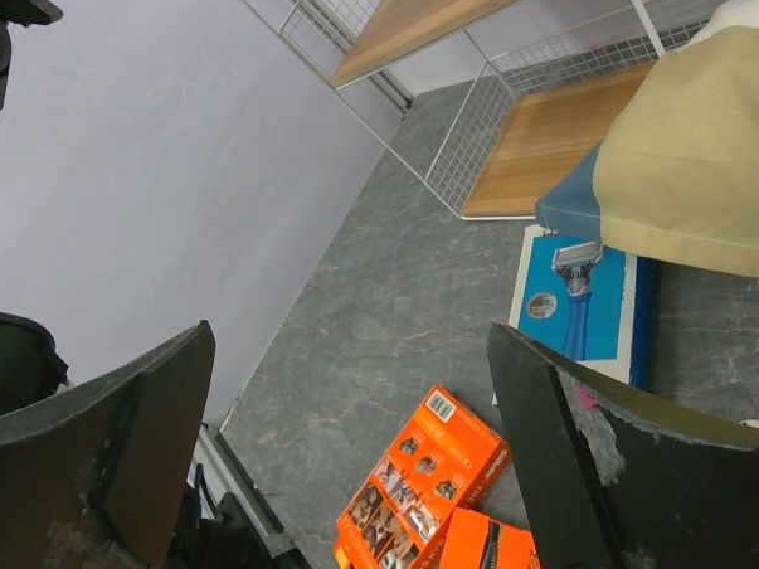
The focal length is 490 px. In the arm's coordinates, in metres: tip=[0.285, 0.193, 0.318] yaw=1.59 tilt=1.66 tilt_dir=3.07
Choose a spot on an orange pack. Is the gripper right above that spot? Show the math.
Orange pack: at (443, 461)
Where the gripper would land: (691, 566)
Offset right in the picture ≈ -0.151 m
Offset up in the picture ≈ 0.111 m
Picture right, in the arm's axes = (cos(yaw), sin(yaw)) = (cos(1.59), sin(1.59)) = (-0.019, 1.000)
Picture up, in the arm's axes = (-sin(yaw), cos(yaw)) = (-1.000, -0.019)
Move = offset right × picture right + offset up × picture up = -0.151 × (-0.019, 1.000) + 0.111 × (-1.000, -0.019) = (-0.108, -0.153) m
New position = tip + move = (0.285, 0.193) + (-0.108, -0.153) = (0.177, 0.040) m
Distance to move = √((-0.108)² + (-0.153)²) = 0.187 m
Lined up (within 0.02 m)? 0.187 ≥ 0.02, so no
